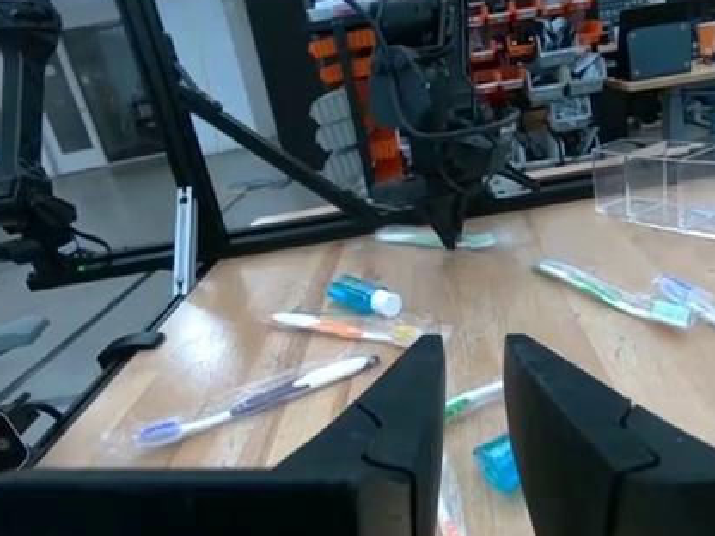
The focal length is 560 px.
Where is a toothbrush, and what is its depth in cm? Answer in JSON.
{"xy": [165, 432], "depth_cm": 39.6}
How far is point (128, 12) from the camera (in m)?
0.651
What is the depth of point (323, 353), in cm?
47.7
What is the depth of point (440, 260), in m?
0.631
